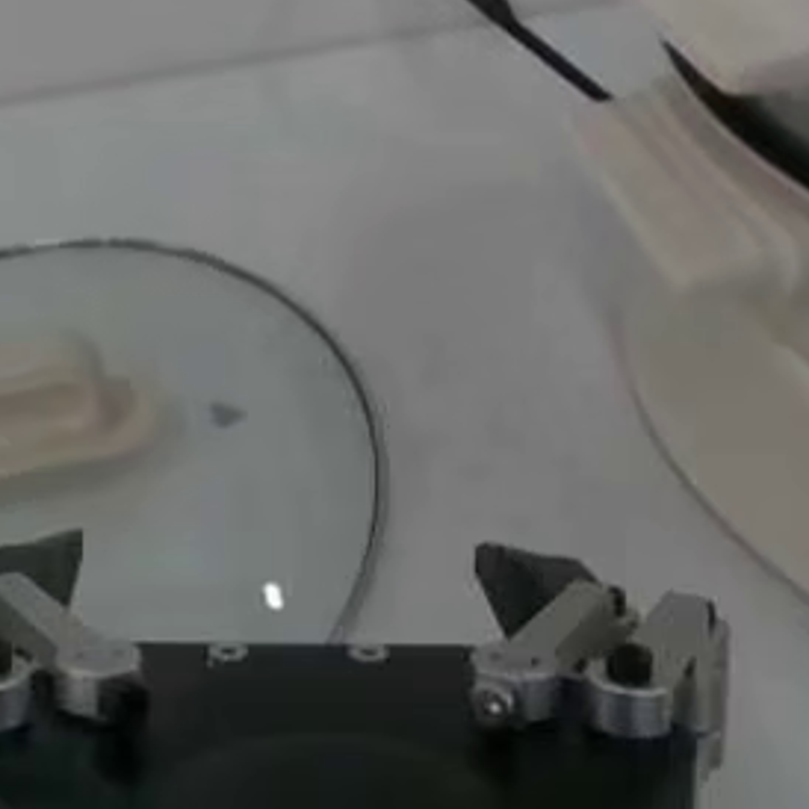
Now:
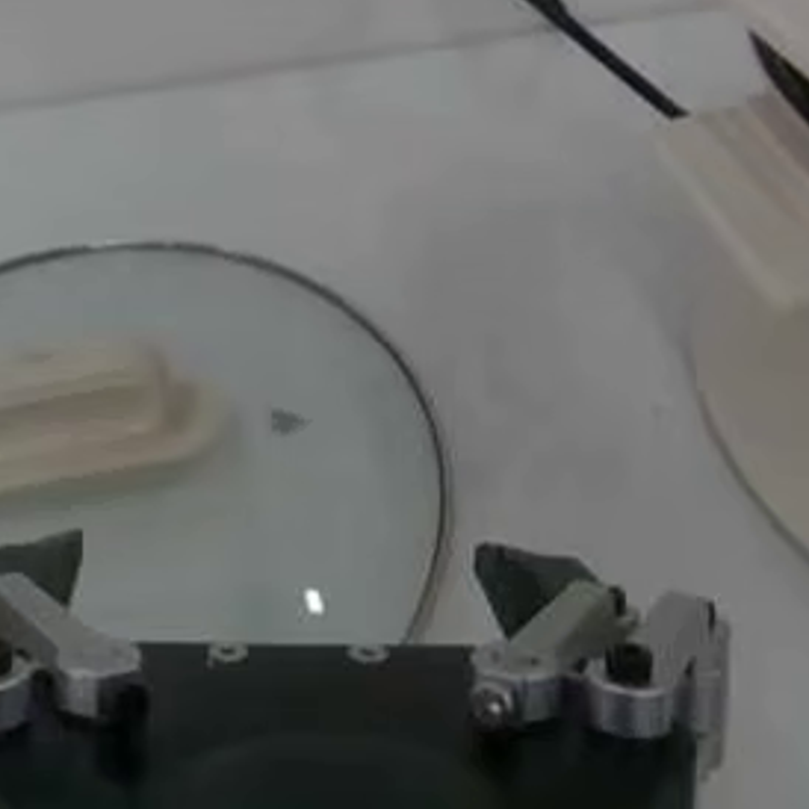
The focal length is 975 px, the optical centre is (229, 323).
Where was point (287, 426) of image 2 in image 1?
[226, 420]
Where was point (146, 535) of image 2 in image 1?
[86, 530]
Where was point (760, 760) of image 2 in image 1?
hidden
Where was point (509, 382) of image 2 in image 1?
[444, 369]
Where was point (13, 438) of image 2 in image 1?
out of view
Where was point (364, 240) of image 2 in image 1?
[304, 233]
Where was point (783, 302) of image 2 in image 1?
[685, 283]
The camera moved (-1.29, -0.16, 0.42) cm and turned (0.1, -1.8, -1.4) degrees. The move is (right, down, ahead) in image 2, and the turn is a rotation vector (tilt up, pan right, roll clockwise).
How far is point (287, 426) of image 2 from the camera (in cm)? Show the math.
In image 1: (226, 420)
Lens distortion: small
Without the rotation = (226, 420) rotated by (-0.1, 1.8, 1.4) degrees = (254, 422)
Parallax in x = 254 − 287 = -33 px
Pixels from centre = 254 − 229 = 25 px
Depth = (focal length × move right − pixels from centre × move ahead) / parallax = (975 × (-1.29) − 25 × 0.42) / (-33) = (-1257.75 − 10.5) / (-33) = -1268.25 / (-33) = 38.4 cm
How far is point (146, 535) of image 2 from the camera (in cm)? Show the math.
In image 1: (86, 530)
Lens distortion: small
Without the rotation = (86, 530) rotated by (-0.1, 1.8, 1.4) degrees = (112, 528)
Parallax in x = 112 − 146 = -34 px
Pixels from centre = 112 − 229 = -117 px
Depth = (focal length × move right − pixels from centre × move ahead) / parallax = (975 × (-1.29) − (-117) × 0.42) / (-34) = (-1257.75 − (-49.14)) / (-34) = -1208.61 / (-34) = 35.5 cm
